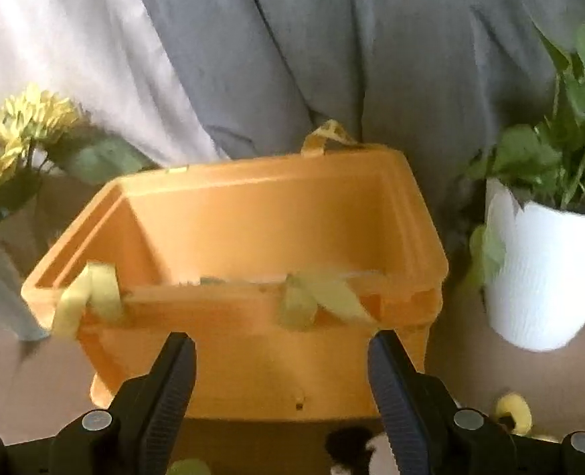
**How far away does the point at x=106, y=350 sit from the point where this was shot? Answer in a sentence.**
The distance between the lens and the point at x=106, y=350 is 28.9 centimeters.

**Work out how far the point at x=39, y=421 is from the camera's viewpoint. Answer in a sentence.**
From the viewpoint of this photo, the point at x=39, y=421 is 32.0 centimeters away.

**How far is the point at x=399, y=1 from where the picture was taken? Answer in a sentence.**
Looking through the camera, the point at x=399, y=1 is about 27.9 centimeters away.

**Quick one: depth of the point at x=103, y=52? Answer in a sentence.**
From the lens, the point at x=103, y=52 is about 37.3 centimeters away.

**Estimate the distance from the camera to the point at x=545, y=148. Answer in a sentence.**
Looking through the camera, the point at x=545, y=148 is about 22.1 centimeters away.

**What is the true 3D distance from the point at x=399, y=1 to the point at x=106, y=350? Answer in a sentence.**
In the real scene, the point at x=399, y=1 and the point at x=106, y=350 are separated by 35.6 centimeters, point to point.

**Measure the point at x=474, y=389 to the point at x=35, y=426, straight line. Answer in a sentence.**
The actual distance between the point at x=474, y=389 and the point at x=35, y=426 is close to 40.5 centimeters.

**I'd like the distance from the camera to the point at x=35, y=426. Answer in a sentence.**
Seen from the camera, the point at x=35, y=426 lies at a depth of 31.4 centimeters.

